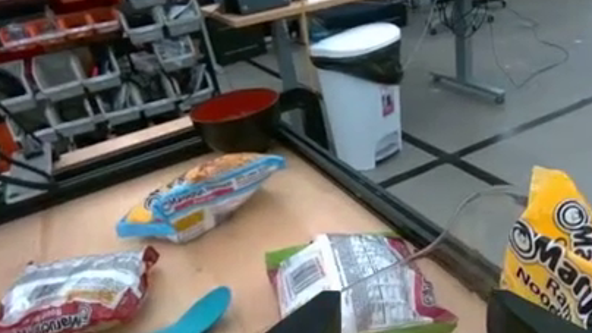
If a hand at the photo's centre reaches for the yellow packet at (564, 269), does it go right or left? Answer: Right.
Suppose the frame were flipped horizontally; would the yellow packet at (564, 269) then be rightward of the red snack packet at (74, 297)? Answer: No.
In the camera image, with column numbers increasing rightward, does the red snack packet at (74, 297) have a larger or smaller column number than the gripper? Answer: Smaller.
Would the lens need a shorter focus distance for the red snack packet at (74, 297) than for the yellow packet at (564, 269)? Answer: No.
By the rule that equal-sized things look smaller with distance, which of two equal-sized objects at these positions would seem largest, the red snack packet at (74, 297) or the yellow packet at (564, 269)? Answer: The yellow packet.
